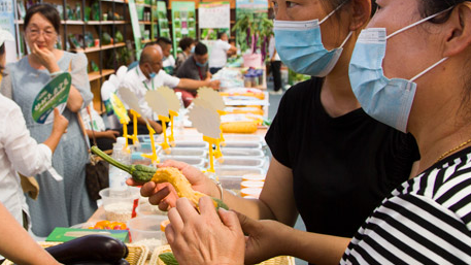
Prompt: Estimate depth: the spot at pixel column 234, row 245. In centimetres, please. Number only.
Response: 79.1

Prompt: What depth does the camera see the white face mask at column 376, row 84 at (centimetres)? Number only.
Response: 81.2

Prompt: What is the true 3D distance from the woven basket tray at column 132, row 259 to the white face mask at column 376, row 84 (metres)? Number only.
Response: 0.696

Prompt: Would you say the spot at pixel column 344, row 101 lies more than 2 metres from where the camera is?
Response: No.

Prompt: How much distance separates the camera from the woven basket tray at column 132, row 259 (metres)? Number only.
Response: 1.329

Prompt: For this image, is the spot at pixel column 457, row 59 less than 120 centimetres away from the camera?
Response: Yes.

